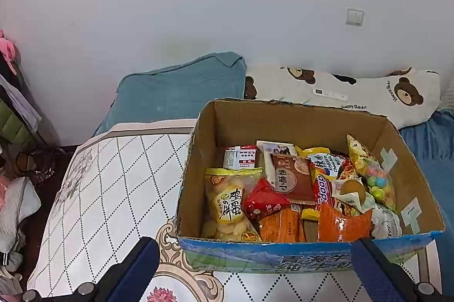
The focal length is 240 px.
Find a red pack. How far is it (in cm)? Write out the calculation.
Pixel: (264, 202)
Opposite edges: (252, 219), (276, 192)
Size in the image = sqrt((276 - 252)^2 + (219 - 192)^2) = 36 px
Real size: about 4.9 cm
Depth = focal length * real size / size in the image = 240 * 4.9 / 36 = 32.7 cm
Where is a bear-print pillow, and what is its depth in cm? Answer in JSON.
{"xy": [368, 89], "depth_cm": 98.5}
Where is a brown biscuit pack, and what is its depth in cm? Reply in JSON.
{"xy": [291, 180], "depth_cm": 35.5}
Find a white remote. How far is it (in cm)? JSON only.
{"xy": [330, 95], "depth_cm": 101.8}
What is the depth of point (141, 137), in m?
0.459
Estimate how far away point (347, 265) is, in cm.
27.8
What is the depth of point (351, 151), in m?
0.403
